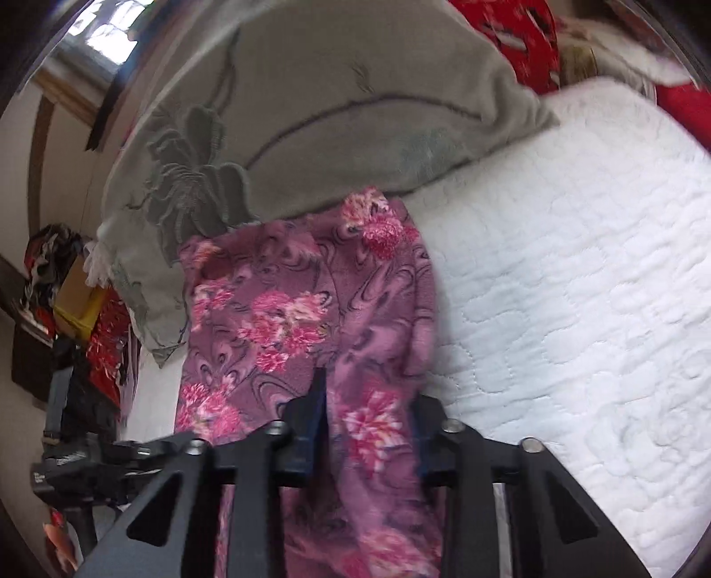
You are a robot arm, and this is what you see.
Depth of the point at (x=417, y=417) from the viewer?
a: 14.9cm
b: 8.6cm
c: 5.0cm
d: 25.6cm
b
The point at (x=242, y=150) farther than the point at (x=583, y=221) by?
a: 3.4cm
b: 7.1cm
b
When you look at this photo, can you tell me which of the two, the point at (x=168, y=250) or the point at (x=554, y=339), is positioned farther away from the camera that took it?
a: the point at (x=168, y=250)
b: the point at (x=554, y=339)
a
